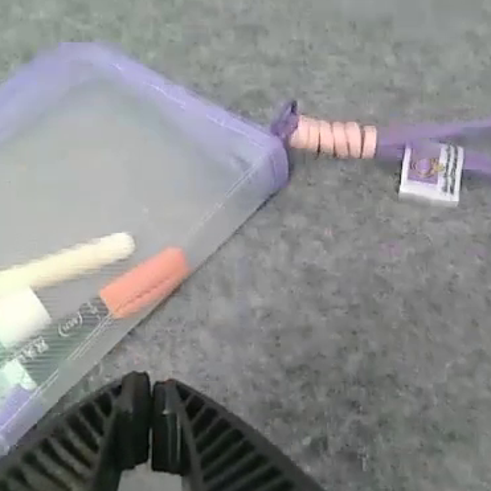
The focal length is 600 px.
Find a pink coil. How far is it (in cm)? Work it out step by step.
Position in the image: (334, 138)
Endpoints: (292, 133), (376, 143)
Size in pixels = sqrt((376 - 292)^2 + (143 - 133)^2) = 85 px
Physical size ≈ 4.2 cm
Depth = focal length * physical size / size in pixels = 600 * 4.2 / 85 = 29.6 cm
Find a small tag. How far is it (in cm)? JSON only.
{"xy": [430, 174], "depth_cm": 29.5}
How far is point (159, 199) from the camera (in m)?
0.281
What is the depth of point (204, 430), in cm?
11.8
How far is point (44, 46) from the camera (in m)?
0.345
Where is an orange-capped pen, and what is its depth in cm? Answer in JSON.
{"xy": [143, 281], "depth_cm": 24.9}
